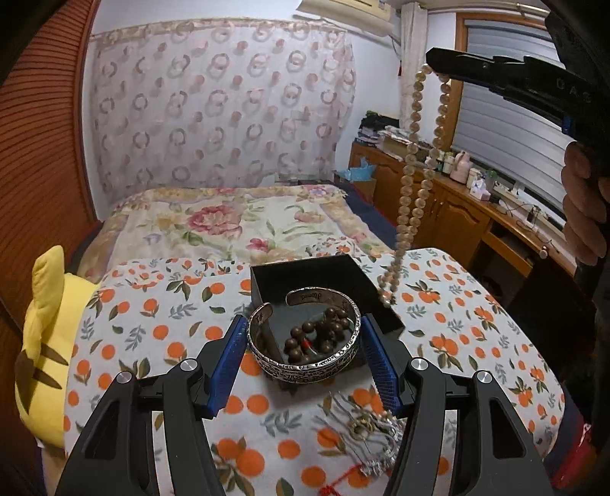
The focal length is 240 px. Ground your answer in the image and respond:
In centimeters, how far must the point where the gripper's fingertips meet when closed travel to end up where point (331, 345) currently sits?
12.0

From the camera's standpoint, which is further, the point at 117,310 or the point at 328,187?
the point at 328,187

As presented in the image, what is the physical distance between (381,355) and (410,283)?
31.5 cm

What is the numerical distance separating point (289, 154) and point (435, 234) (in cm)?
139.3

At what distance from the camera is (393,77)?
1725mm

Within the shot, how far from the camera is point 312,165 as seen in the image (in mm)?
2043

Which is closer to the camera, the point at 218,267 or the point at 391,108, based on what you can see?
the point at 218,267

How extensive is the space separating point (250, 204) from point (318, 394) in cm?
108.3

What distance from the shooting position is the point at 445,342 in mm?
267

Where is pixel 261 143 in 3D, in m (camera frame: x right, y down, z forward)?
(-0.370, -0.998, 1.813)

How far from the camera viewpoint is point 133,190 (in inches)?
61.58

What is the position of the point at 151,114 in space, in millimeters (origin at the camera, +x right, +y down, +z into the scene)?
(-1205, -1141, 1277)

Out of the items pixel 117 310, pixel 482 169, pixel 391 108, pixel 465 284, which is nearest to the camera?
pixel 117 310

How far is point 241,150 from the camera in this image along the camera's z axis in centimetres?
178.8

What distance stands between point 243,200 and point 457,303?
3.619ft

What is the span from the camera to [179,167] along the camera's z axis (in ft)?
5.403

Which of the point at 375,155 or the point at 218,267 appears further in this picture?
the point at 375,155

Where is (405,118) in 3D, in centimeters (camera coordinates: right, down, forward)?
(92.1, -129.9, 173.1)

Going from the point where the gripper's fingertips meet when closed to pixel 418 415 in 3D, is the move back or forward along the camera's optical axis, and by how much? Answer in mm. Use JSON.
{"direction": "back", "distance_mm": 79}

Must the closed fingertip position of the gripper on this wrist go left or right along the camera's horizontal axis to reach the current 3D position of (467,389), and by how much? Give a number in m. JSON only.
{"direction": "right", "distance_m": 0.060}

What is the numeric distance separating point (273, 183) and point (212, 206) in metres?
1.088

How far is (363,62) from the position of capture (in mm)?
1577

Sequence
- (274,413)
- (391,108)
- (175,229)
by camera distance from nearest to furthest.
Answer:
(274,413) < (175,229) < (391,108)

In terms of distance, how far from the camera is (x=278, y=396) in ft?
0.648

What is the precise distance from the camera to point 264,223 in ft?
3.397

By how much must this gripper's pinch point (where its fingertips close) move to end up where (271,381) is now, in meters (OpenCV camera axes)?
(-0.033, 0.086, 0.079)

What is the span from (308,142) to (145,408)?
2177mm
